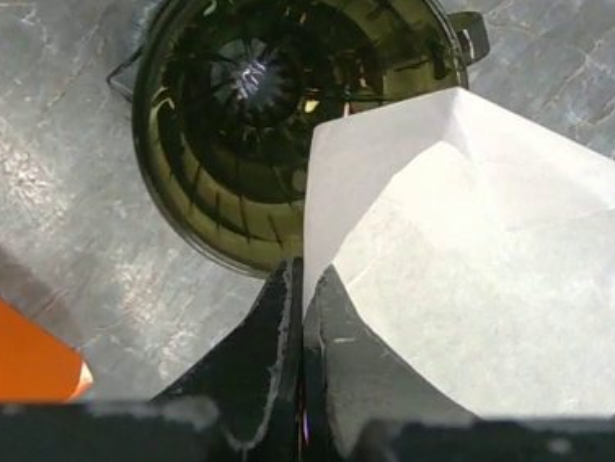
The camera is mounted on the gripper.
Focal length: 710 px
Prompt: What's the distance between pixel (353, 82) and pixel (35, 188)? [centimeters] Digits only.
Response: 18.8

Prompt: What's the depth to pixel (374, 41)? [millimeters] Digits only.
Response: 245

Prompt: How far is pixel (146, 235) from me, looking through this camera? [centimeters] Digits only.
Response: 39.0

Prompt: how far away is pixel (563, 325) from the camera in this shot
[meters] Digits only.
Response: 0.133

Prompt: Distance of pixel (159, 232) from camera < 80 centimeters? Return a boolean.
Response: True

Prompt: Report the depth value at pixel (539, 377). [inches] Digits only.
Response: 5.4

